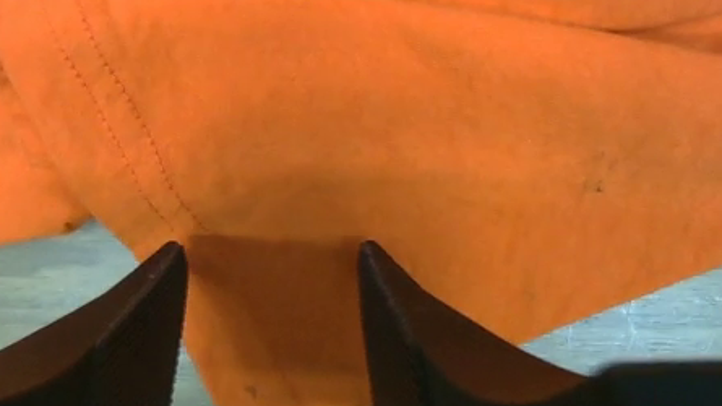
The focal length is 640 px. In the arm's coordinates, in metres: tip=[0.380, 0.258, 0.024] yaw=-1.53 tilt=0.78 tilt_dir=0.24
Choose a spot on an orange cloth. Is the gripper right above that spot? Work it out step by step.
Orange cloth: at (476, 25)
Where the gripper would land: (274, 252)
Offset right in the image ≈ 0.046 m
Offset up in the image ≈ 0.052 m
Image right, in the arm's axes = (cos(yaw), sin(yaw)) = (cos(-1.53), sin(-1.53)) = (0.041, -0.999)
Image up, in the arm's axes = (-sin(yaw), cos(yaw)) = (0.999, 0.041)
Move = offset right · image right + offset up · image up = 0.046 · (0.041, -0.999) + 0.052 · (0.999, 0.041) = (0.054, -0.044) m
New position = tip + move = (0.380, 0.258) + (0.054, -0.044) = (0.434, 0.214) m
Distance to move = √(0.054² + (-0.044)²) = 0.070 m
Lined up (within 0.02 m)? 0.070 ≥ 0.02, so no
